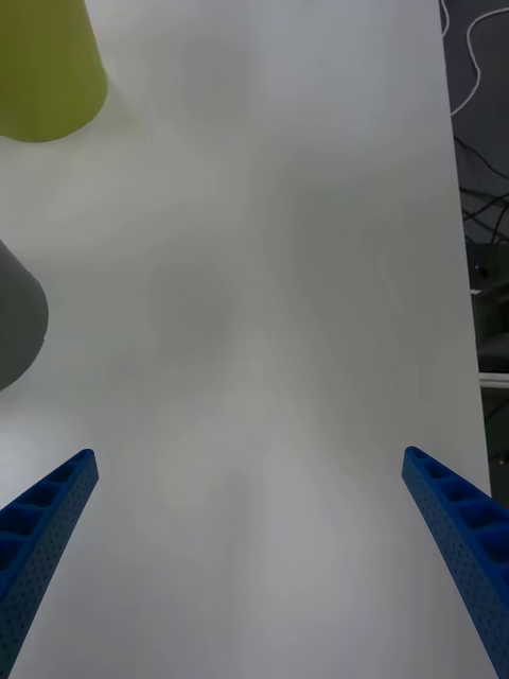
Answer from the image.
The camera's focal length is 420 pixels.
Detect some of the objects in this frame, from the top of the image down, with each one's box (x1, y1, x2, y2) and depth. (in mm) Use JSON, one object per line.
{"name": "yellow-green cup", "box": [0, 0, 107, 141], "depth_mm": 439}
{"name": "black cable", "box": [459, 186, 508, 206], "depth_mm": 1392}

